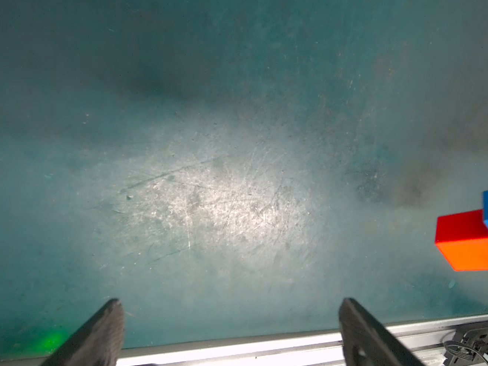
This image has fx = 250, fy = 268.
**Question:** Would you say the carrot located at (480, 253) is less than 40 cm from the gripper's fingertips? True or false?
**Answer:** true

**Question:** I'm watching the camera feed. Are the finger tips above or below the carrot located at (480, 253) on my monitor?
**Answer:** below

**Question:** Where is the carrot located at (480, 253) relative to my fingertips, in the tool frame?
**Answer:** right 17.5 cm, down 3.5 cm, forward 7.1 cm

